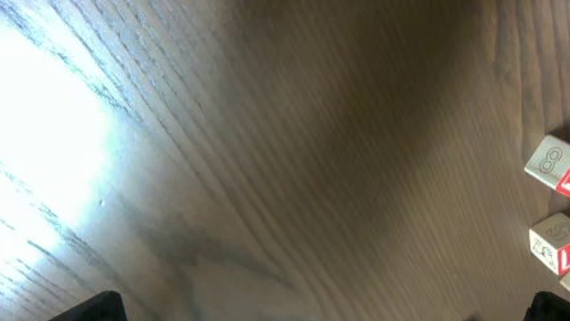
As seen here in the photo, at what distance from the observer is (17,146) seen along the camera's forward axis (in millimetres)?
207

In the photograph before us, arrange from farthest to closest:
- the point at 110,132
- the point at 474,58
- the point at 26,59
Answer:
1. the point at 474,58
2. the point at 110,132
3. the point at 26,59

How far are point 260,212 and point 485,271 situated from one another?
0.201 metres

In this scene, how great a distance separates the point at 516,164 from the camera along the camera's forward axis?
0.281m

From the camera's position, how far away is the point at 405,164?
260 millimetres

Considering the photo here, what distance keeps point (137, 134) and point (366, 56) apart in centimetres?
12.6

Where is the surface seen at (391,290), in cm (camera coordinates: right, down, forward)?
(8.1, 9.9, 30.7)

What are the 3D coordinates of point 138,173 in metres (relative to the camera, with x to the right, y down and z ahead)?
(-0.076, 0.007, 0.225)

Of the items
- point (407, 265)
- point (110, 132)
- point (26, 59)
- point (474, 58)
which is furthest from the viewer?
point (407, 265)

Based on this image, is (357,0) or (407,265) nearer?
(357,0)

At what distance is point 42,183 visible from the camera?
8.56 inches

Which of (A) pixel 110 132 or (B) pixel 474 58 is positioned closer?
(A) pixel 110 132

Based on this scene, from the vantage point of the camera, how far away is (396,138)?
250mm

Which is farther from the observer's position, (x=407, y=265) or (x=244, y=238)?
(x=407, y=265)

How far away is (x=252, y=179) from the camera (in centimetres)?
24.1

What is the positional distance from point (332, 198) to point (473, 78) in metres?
0.113

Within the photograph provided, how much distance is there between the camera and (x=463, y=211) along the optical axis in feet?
0.948

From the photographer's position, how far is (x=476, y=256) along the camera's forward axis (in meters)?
0.313

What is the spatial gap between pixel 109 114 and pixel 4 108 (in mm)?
43

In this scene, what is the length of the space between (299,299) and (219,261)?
0.068m

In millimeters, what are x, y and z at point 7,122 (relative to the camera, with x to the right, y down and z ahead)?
(-127, -17, 202)

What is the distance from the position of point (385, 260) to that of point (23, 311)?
226mm

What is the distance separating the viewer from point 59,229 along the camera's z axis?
0.755 ft
